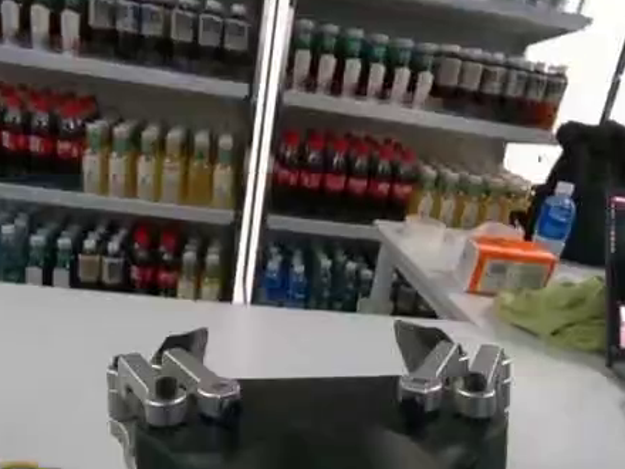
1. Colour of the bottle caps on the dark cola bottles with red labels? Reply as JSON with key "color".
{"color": "red"}
2. If I'm looking through this camera, how far away is the spot at pixel <453, 149>? Tell me briefly.
The spot at pixel <453, 149> sits 1.77 m from the camera.
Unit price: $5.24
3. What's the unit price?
$5.24
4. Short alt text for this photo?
Robot gripper facing shelves of bottled drinks
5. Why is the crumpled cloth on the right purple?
The crumpled cloth on the right is actually green, not purple.
